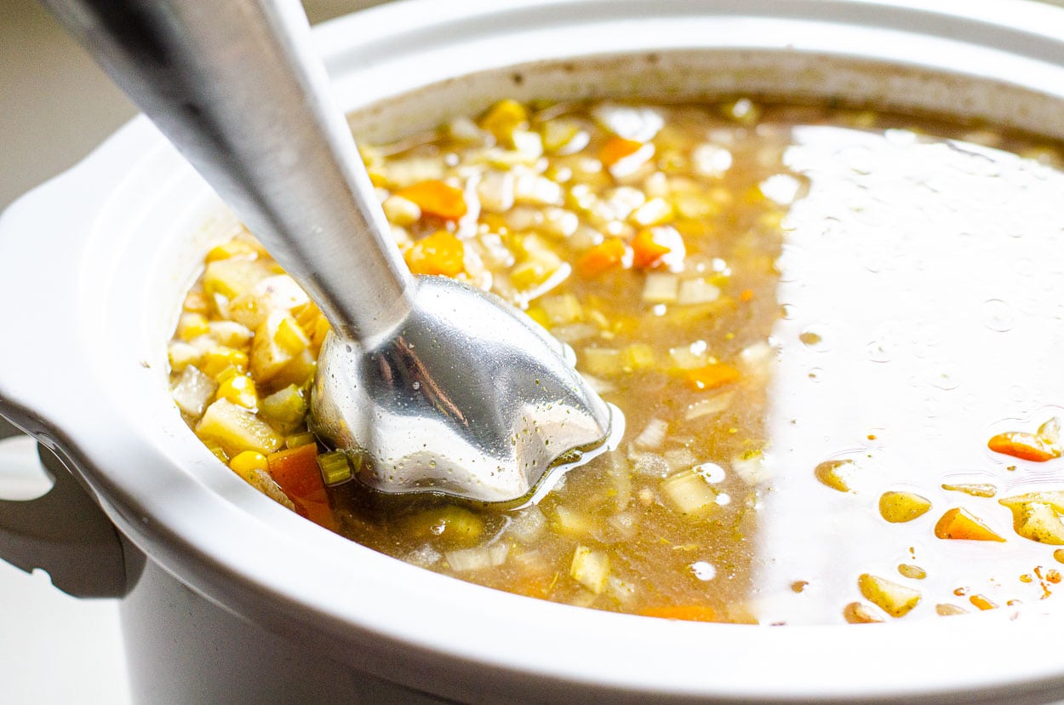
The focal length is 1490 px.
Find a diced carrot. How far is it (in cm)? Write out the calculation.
Location: (302, 483)
Edge pixels: (284, 450), (333, 530)
Size in pixels = √((333 - 284)² + (530 - 450)²) = 94 px
Real size ≈ 2.0 cm
Depth = focal length × real size / size in pixels = 1490 × 2.0 / 94 = 31.7 cm
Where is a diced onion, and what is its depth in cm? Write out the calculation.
Location: (477, 557)
Edge pixels: (447, 561), (509, 552)
Size in pixels = √((509 - 447)² + (561 - 552)²) = 63 px
Real size ≈ 1.3 cm
Depth = focal length × real size / size in pixels = 1490 × 1.3 / 63 = 30.7 cm
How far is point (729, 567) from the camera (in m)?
0.305
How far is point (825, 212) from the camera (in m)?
0.391
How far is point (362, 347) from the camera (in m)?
0.301
